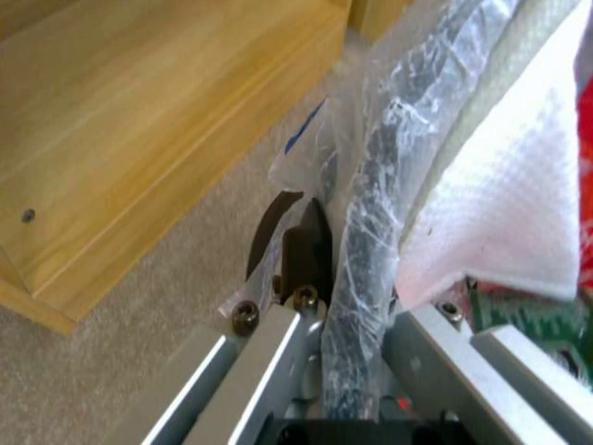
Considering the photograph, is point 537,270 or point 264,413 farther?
point 537,270

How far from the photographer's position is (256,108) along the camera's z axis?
45.2 centimetres

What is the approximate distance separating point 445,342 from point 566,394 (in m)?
0.024

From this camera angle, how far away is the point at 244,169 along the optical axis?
0.479 m

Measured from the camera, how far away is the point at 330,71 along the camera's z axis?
1.912 feet

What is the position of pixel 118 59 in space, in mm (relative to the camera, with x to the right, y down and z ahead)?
(-245, -172, 417)

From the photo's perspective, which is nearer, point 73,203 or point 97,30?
point 73,203

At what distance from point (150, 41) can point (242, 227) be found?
0.243 meters

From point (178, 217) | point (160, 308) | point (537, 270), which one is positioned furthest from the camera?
point (178, 217)

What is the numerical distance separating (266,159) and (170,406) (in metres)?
0.438

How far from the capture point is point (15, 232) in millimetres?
316

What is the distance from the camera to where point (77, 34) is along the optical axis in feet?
1.391

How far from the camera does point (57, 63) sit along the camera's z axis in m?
0.401

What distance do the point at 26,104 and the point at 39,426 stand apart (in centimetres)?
28.6

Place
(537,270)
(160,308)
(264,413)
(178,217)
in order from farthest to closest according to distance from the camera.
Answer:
1. (178,217)
2. (160,308)
3. (537,270)
4. (264,413)

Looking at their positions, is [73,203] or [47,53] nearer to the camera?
[73,203]

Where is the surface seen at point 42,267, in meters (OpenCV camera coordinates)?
(-0.258, 0.033, 0.306)

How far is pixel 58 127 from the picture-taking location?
36.7 cm

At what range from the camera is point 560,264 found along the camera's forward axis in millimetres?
128

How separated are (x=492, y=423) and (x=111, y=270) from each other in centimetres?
40.6

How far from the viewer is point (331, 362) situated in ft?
0.304

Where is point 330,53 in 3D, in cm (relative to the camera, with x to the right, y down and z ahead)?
(6.4, -23.4, 55.1)

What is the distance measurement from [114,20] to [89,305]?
1.017 ft
